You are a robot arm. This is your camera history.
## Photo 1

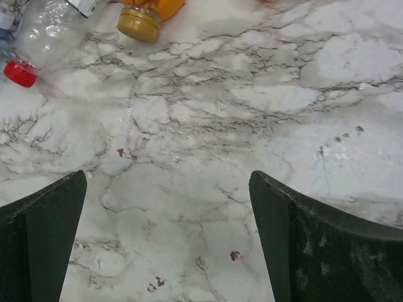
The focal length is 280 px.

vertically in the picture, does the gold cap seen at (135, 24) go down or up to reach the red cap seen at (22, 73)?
down
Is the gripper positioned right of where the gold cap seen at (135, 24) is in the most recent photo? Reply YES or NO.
YES
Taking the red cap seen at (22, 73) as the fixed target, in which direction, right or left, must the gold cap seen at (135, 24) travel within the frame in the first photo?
left
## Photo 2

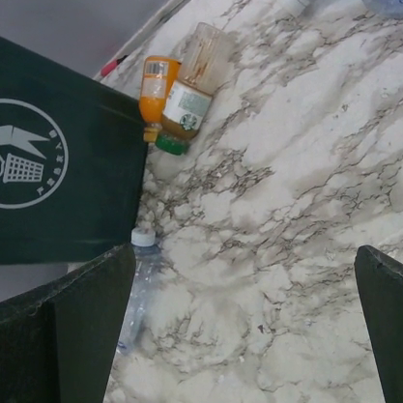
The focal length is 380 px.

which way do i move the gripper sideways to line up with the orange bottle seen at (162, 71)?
left
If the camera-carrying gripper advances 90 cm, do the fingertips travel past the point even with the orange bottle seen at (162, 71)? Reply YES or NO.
YES
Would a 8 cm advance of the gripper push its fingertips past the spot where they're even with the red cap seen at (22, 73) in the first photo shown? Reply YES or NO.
NO
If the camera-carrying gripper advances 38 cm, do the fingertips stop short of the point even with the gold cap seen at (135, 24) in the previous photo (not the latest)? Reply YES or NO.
NO
